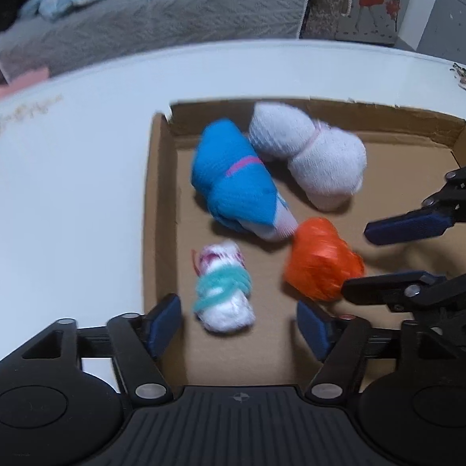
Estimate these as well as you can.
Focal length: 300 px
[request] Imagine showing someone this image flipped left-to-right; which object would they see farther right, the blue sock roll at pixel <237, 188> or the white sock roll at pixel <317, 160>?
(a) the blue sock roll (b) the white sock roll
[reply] (a)
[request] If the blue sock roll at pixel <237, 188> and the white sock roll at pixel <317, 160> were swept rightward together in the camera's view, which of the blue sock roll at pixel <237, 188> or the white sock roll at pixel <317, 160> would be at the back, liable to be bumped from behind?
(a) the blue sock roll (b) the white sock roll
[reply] (a)
